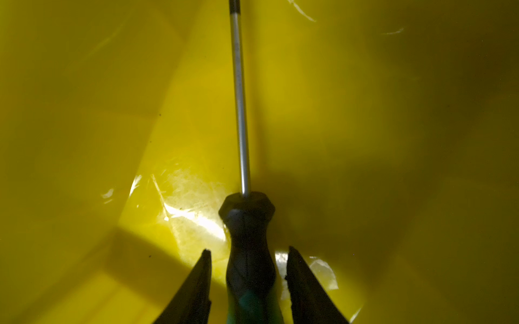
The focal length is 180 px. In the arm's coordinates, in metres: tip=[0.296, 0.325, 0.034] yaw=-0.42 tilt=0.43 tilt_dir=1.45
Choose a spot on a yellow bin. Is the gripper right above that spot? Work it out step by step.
Yellow bin: at (382, 85)
Spot straight below the gripper: (250, 261)
Gap right in the image ≈ 0.071 m
Gap up in the image ≈ 0.086 m
Image right, in the arm's axes = (cos(yaw), sin(yaw)) = (cos(-0.42), sin(-0.42)) = (0.913, -0.408)
Image up, in the arm's axes = (-sin(yaw), cos(yaw)) = (0.408, 0.913)
Move = gap right × image right + gap up × image up = 0.071 × (0.913, -0.408) + 0.086 × (0.408, 0.913) = (0.100, 0.050) m
Goal = tip + move = (0.296, 0.325) + (0.100, 0.050) = (0.396, 0.375) m
Length of the move = √(0.100² + 0.050²) = 0.112 m
Lined up (within 0.02 m)? 0.112 ≥ 0.02, so no
